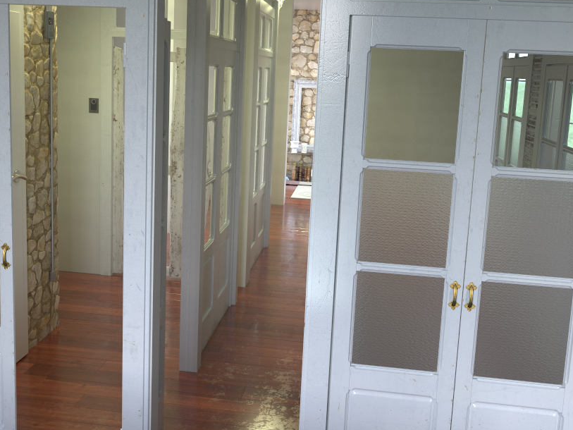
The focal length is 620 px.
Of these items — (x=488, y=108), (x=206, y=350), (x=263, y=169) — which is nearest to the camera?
(x=488, y=108)

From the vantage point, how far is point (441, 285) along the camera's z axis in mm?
2597

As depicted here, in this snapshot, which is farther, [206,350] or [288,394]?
[206,350]

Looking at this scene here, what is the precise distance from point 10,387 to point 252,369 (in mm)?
1657

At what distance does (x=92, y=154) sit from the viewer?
5.62 meters

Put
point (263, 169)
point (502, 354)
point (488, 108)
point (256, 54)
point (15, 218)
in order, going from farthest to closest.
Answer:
point (263, 169) → point (256, 54) → point (15, 218) → point (502, 354) → point (488, 108)

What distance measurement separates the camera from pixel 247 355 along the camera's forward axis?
4400 millimetres

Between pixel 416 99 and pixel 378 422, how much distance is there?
1.38m

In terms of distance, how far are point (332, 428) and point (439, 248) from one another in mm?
917

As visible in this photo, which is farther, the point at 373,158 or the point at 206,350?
the point at 206,350

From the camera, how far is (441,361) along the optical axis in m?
2.65

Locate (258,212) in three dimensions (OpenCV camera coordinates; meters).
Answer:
(-0.29, -0.03, 6.40)

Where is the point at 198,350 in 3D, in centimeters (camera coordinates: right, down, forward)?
(-57, 87, 412)

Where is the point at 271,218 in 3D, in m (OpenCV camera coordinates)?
(-0.20, 0.05, 8.30)

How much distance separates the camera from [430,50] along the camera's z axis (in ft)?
7.85

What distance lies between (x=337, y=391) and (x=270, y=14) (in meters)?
4.43

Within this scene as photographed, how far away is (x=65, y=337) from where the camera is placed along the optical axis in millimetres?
4541

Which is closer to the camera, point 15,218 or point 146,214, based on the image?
point 146,214

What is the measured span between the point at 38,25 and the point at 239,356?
259 cm

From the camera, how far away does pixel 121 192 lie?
5.70 metres

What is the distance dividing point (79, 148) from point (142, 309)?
329 centimetres

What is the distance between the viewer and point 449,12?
7.63ft

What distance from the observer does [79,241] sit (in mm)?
5828
